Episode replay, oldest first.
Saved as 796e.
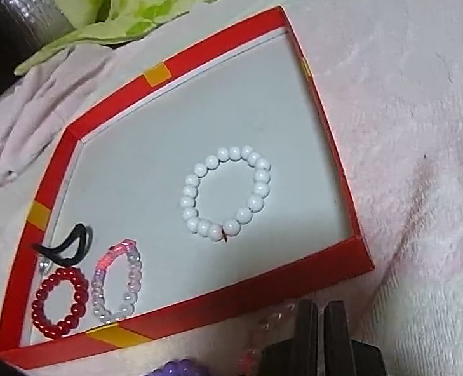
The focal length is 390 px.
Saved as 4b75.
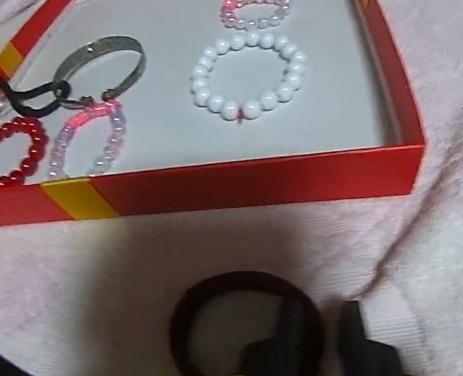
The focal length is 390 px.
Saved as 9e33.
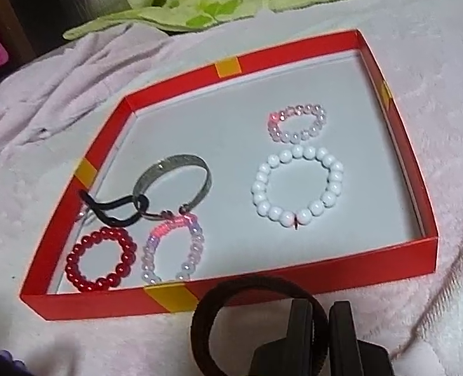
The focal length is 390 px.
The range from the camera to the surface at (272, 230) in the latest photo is 23.3 cm.
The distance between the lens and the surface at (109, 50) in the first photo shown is 67.7 cm.
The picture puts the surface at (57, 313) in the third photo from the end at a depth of 25.5 cm.
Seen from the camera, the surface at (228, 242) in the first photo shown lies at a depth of 21.7 cm.
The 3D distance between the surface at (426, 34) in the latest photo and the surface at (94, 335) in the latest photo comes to 42.3 cm.
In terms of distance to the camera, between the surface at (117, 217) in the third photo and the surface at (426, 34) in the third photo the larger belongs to the surface at (426, 34) in the third photo.
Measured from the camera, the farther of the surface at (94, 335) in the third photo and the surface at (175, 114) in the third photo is the surface at (175, 114) in the third photo.
